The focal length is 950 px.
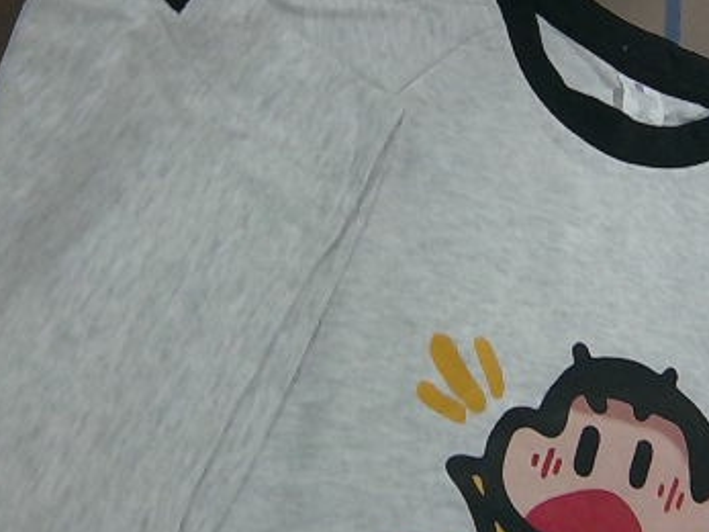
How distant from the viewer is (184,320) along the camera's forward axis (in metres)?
0.304

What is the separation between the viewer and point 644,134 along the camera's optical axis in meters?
0.418

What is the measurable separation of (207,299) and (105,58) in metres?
0.081

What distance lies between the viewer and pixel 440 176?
363mm

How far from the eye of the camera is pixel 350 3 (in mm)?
359

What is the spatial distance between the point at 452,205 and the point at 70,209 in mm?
142

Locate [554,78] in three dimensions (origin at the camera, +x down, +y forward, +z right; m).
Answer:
(-0.081, 0.402, 0.087)

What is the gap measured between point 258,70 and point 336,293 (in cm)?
8.2

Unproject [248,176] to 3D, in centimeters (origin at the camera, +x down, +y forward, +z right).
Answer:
(-3.0, 32.4, -3.6)

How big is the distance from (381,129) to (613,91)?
5.07 inches

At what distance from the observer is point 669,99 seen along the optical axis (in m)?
0.433

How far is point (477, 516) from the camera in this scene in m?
0.340

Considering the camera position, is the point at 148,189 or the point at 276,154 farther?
the point at 276,154

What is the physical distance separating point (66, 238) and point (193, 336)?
0.048 metres

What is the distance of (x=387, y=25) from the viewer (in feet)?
1.197

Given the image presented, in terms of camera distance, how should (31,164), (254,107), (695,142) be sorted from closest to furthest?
(31,164)
(254,107)
(695,142)

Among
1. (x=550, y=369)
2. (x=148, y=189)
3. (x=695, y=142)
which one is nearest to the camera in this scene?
(x=148, y=189)

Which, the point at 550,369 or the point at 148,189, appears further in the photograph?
the point at 550,369

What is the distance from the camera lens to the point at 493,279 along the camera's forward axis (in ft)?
1.196

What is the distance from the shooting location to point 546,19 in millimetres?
408

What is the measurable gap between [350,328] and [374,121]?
0.078 metres

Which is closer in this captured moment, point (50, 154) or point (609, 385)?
point (50, 154)

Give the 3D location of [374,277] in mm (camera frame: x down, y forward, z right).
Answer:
(4, 340, 7)
